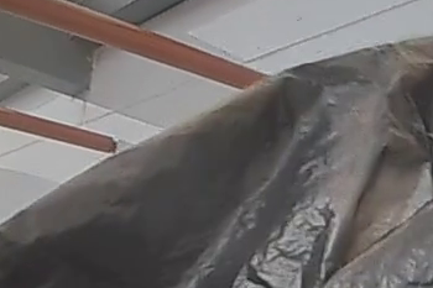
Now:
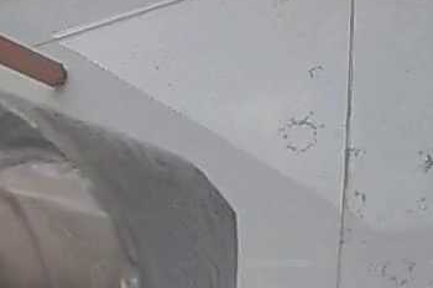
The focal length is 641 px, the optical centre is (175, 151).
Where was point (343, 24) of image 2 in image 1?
out of view
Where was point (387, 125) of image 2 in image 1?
out of view
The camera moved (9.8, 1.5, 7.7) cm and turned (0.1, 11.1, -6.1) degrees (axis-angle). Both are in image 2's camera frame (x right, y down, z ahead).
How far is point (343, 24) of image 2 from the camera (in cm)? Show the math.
In image 1: out of view, so can't triangulate
Depth by eye ≈ 45.8 cm
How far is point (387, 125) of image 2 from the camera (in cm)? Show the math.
In image 1: out of view, so can't triangulate
Depth by eye ≈ 40.9 cm
